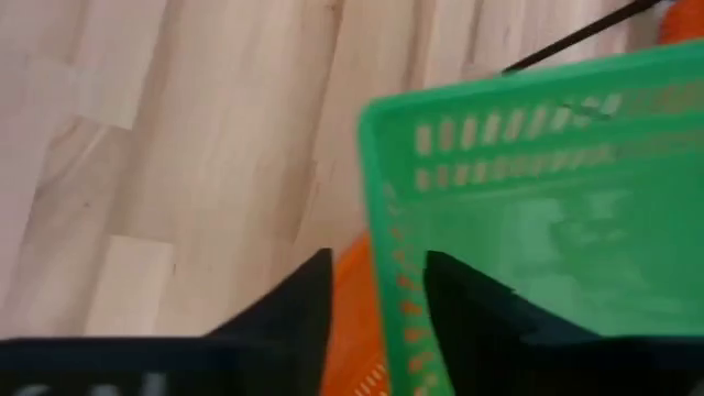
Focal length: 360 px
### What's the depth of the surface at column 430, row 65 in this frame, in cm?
36.0cm

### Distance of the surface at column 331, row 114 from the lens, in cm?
32.1cm

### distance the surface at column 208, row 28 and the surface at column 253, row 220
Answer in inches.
6.3in

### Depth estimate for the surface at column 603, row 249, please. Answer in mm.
145mm

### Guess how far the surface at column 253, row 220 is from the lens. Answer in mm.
294mm

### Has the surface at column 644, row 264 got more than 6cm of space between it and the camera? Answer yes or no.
Yes

